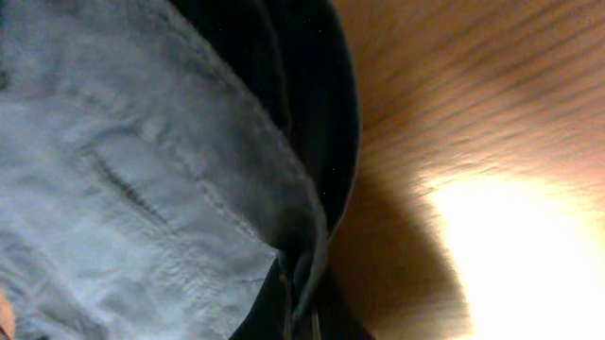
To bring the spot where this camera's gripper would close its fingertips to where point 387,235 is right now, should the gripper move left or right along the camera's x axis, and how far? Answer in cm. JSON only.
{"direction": "right", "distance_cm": 3.4}

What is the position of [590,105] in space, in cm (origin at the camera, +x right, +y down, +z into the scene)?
(7.3, -1.6, 7.6)

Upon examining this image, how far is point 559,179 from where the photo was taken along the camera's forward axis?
0.09m

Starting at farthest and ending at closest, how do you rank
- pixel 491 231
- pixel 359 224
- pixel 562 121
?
pixel 359 224
pixel 491 231
pixel 562 121

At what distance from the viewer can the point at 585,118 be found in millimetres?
78

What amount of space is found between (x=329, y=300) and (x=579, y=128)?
78 mm

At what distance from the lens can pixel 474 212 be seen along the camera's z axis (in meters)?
0.10

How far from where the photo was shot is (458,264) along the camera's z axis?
0.363ft

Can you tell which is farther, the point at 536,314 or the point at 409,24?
the point at 536,314

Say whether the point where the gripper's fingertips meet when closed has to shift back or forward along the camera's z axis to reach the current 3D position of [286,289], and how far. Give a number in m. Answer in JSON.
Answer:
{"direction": "back", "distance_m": 0.019}

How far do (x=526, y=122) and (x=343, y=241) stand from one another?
7.6 cm

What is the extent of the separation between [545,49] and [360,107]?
0.05 m

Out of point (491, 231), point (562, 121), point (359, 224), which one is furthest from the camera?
point (359, 224)

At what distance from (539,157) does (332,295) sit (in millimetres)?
70

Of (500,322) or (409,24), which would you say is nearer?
(409,24)

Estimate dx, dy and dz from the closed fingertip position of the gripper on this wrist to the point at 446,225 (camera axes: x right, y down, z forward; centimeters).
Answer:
(5.1, -1.5, 1.1)

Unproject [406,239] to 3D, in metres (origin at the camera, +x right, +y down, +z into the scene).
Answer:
(0.040, 0.027, 0.115)

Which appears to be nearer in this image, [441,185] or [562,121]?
[562,121]

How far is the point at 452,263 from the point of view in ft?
0.36

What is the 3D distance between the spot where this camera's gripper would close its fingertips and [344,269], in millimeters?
46

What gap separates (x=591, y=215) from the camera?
0.09m

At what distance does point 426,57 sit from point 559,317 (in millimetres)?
99

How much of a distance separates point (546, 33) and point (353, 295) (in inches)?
4.61

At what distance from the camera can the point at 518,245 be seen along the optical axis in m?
0.10

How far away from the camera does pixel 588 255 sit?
0.298ft

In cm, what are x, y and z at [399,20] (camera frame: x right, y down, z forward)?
(2.8, -4.2, 8.6)

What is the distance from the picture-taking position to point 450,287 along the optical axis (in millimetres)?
116
